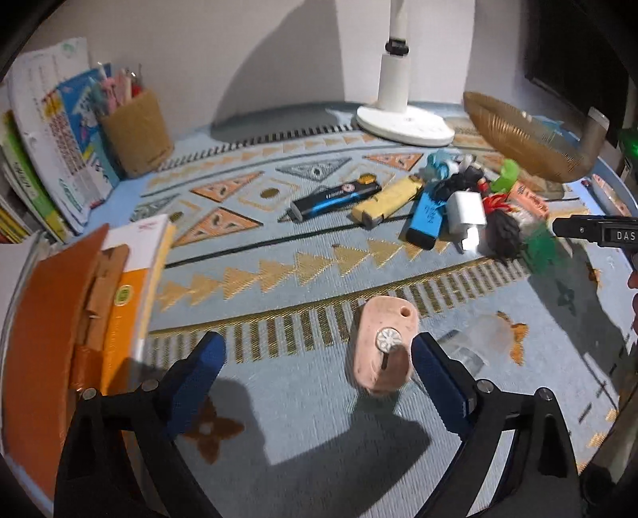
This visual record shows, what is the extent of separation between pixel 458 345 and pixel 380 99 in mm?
373

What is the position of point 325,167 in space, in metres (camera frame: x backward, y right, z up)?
(-0.249, 0.010, 0.106)

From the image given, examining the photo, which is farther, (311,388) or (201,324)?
(201,324)

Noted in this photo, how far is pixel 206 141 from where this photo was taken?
1.072 feet

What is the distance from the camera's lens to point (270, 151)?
0.282 metres

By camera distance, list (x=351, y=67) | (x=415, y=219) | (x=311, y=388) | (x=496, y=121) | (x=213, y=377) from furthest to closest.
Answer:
(x=351, y=67) → (x=496, y=121) → (x=415, y=219) → (x=311, y=388) → (x=213, y=377)

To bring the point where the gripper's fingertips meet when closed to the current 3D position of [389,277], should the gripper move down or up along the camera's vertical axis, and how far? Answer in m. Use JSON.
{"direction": "up", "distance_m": 0.027}

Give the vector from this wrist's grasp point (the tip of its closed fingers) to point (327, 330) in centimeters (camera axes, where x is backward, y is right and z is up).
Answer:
(-1.1, 0.7, -0.3)

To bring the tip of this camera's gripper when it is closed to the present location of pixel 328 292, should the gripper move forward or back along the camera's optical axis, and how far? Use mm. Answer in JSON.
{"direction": "forward", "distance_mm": 27}

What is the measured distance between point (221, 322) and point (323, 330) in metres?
0.066

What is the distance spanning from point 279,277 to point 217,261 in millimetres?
53

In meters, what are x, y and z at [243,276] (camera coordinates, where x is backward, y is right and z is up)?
(-0.168, -0.051, -0.008)

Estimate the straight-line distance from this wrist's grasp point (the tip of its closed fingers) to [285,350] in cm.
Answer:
2.3

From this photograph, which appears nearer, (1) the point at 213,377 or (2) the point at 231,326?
(1) the point at 213,377

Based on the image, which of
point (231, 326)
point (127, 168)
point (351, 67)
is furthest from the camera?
point (351, 67)

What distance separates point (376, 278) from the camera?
16.2 centimetres

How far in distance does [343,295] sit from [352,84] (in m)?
0.393

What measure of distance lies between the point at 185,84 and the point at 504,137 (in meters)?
0.494

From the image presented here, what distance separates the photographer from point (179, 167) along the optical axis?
0.281 meters

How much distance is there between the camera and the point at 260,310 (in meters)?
0.151

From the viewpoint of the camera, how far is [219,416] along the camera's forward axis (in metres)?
0.110

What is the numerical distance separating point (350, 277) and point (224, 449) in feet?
0.441

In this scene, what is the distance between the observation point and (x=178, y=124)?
331mm

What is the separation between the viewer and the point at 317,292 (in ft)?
0.517

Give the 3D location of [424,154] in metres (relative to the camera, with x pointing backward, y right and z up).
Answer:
(-0.271, 0.140, 0.144)

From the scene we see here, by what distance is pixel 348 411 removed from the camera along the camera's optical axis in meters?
0.112
